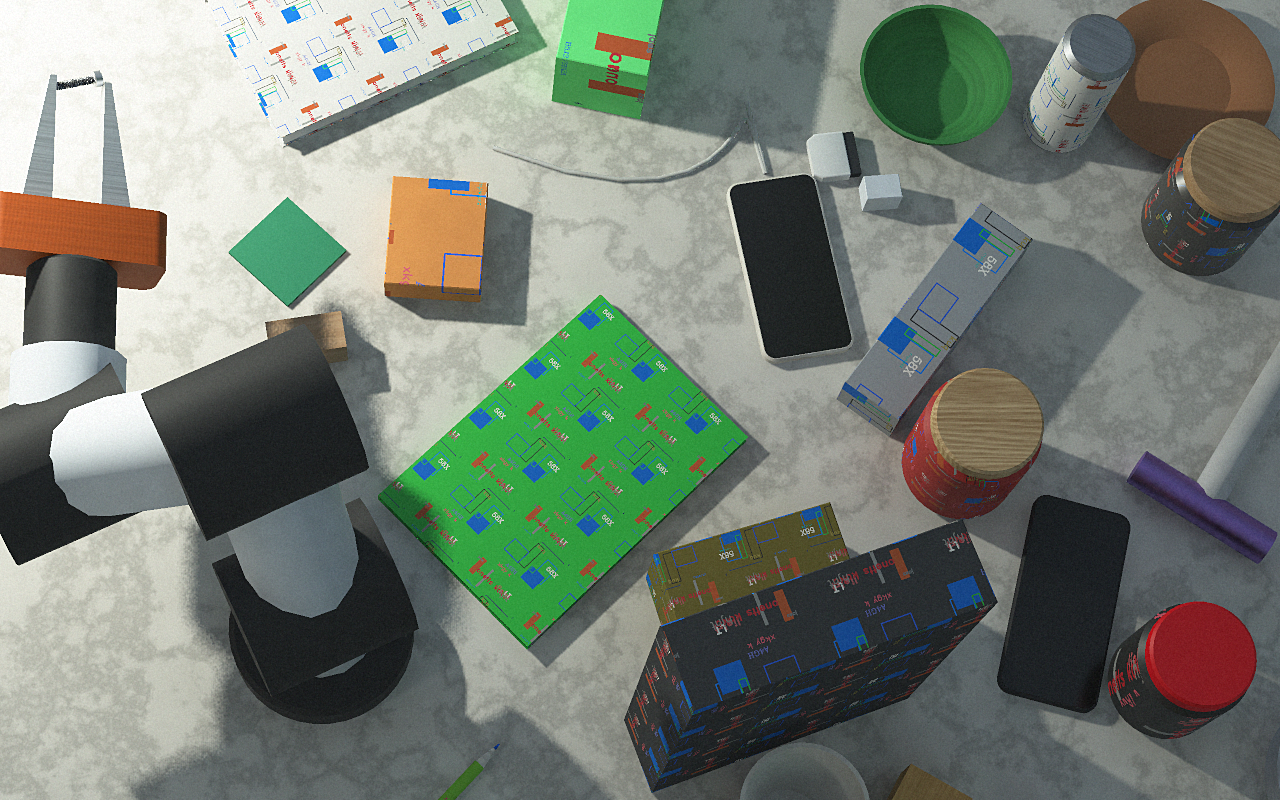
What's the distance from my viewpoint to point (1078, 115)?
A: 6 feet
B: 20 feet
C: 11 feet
A
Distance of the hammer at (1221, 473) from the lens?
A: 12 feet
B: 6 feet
B
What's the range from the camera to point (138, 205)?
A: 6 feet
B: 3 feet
A
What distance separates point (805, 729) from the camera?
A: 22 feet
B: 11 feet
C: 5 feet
C
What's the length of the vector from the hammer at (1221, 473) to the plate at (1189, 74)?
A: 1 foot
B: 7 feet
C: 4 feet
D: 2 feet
A
